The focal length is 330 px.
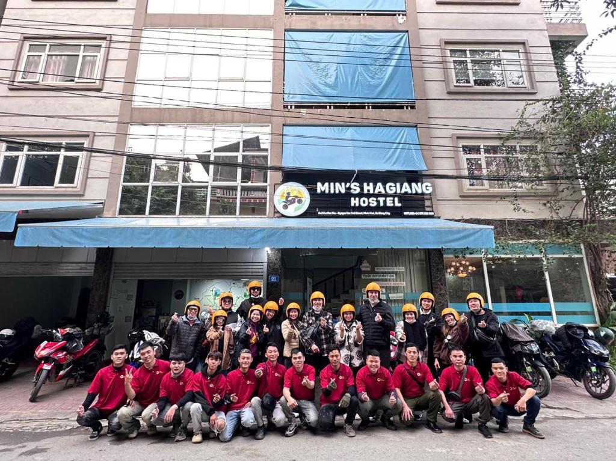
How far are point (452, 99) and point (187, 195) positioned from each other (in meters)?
8.47

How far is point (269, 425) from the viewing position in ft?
15.0

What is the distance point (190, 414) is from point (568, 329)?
642 centimetres

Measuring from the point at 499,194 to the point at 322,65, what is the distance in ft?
21.4

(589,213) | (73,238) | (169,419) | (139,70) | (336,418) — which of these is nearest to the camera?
(169,419)

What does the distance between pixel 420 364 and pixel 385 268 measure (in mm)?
4487

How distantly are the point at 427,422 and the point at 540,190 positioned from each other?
7674 millimetres

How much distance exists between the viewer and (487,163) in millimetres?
9711

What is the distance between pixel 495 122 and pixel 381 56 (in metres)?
4.02

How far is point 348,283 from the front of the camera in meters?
9.32

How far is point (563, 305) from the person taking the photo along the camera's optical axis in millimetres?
8688

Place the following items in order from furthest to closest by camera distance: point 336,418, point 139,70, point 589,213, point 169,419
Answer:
point 139,70 > point 589,213 > point 336,418 > point 169,419

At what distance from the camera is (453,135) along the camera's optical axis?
982cm

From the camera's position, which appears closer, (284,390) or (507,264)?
(284,390)

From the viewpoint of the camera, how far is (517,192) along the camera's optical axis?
9.20 metres

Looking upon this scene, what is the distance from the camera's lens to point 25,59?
1030 centimetres

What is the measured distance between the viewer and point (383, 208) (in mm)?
9062

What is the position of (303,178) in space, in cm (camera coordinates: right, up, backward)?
(-13, 147, -928)

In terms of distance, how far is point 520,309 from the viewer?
870 centimetres

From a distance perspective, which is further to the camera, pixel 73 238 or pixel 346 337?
pixel 73 238

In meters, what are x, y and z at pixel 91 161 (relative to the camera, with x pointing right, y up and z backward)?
(-6.21, 1.97, -9.50)

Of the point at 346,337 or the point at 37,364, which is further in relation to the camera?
the point at 37,364

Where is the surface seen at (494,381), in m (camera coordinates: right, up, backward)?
(2.50, -2.03, -4.42)
